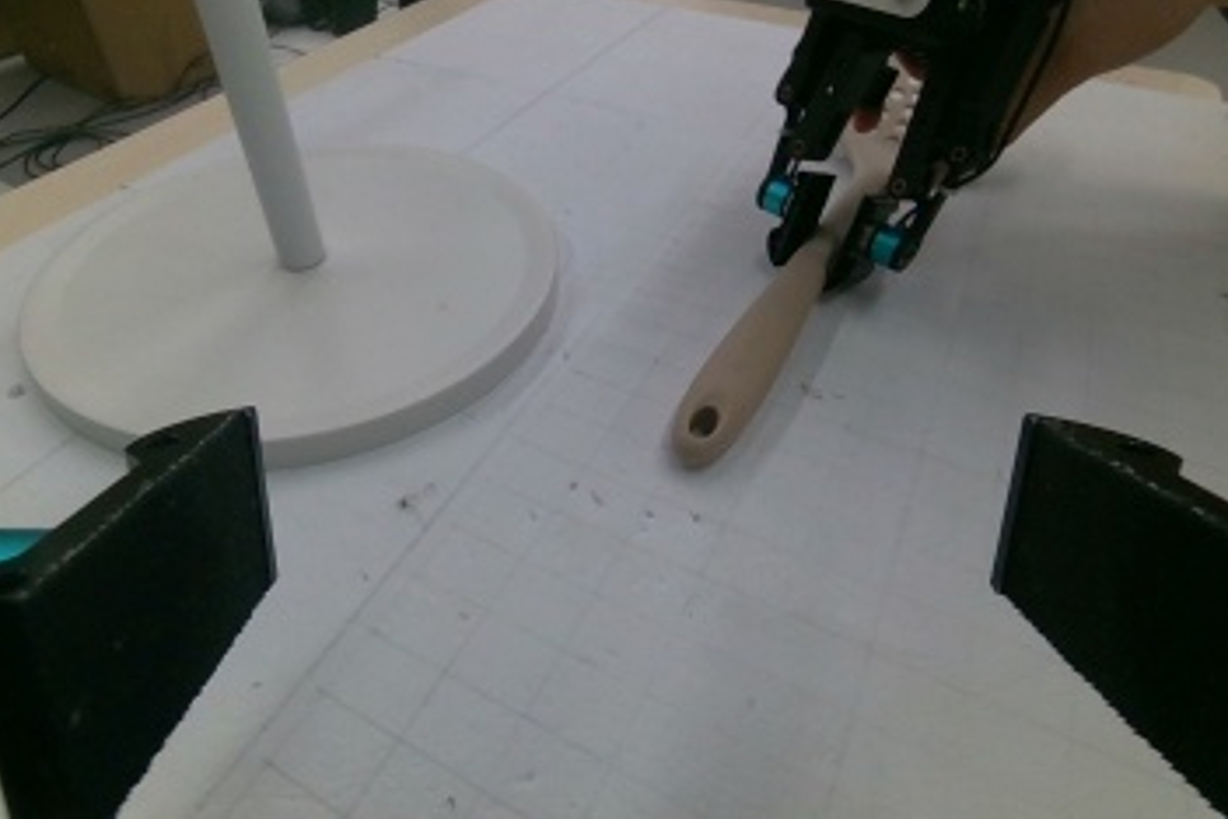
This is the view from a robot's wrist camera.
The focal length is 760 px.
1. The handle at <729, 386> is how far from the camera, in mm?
253 millimeters
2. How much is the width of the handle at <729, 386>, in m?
0.019 meters
